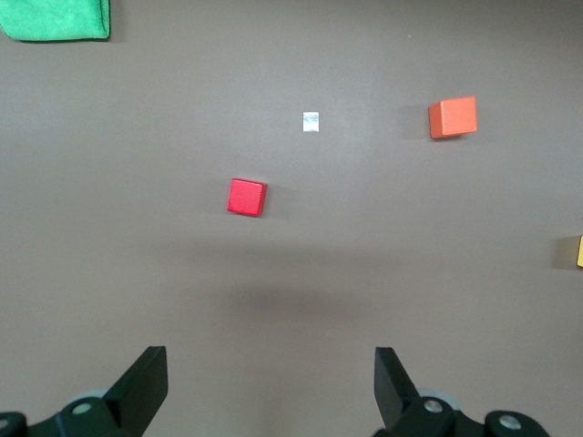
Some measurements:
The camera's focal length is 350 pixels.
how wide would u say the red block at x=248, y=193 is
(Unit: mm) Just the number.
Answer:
50
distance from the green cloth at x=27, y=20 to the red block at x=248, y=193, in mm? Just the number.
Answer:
409
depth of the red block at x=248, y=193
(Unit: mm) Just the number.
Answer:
521
